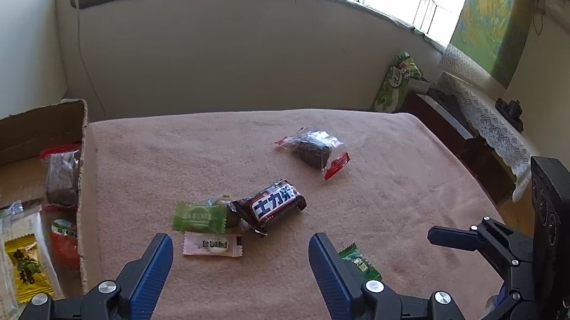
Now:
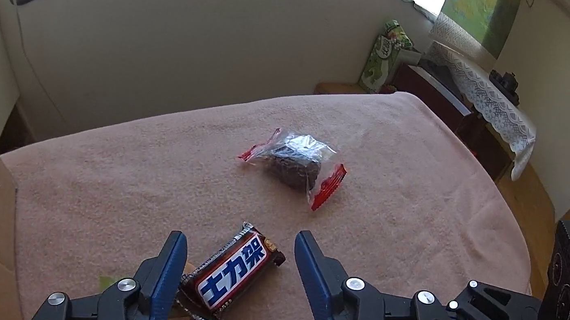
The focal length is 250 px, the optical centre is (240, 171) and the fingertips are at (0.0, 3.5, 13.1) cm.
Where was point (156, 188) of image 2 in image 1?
[216, 156]
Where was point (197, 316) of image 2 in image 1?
[250, 225]
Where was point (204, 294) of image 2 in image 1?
[256, 210]
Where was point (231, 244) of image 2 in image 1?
[272, 187]
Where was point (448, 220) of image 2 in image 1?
[431, 203]
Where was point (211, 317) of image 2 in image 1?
[258, 228]
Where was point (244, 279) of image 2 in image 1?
[281, 206]
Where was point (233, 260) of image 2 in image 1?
[274, 194]
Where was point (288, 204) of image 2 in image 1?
[308, 175]
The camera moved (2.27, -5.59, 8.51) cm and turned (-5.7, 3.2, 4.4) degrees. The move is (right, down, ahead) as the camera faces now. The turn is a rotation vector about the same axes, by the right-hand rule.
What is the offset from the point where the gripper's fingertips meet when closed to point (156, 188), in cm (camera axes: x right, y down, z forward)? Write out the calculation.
Same point in image 1: (216, 156)
Lens distortion: small
Without the rotation = (216, 156) rotated by (5.7, -3.2, -4.4) degrees = (199, 133)
Disparity in y = 133 - 188 = -55 px
Pixels from centre = 133 - 171 = -38 px
Depth = (focal length × move down - pixels from centre × move ahead) / disparity = (250 × (-5.59) - (-38) × 8.51) / (-55) = (-1397.5 - (-323.38)) / (-55) = -1074.12 / (-55) = 19.5 cm
Right of the camera ≈ -6.9 cm
Down from the camera ≈ 1.4 cm
From the fingertips = (right, down, depth) - fingertips = (-6.9, 1.4, 19.5) - (0.0, 3.5, 13.1) = (-6.9, -2.1, 6.4) cm
Would closing now pinch that exact spot? no
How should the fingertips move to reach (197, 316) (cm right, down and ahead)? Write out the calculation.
Same point in image 1: (250, 225)
Lens distortion: too large to triangulate
Estimated depth ≈ 11.8 cm
Right of the camera ≈ -2.4 cm
Down from the camera ≈ 7.9 cm
From the fingertips = (right, down, depth) - fingertips = (-2.4, 7.9, 11.8) - (0.0, 3.5, 13.1) = (-2.4, 4.4, -1.3) cm
Would closing now pinch that exact spot? no
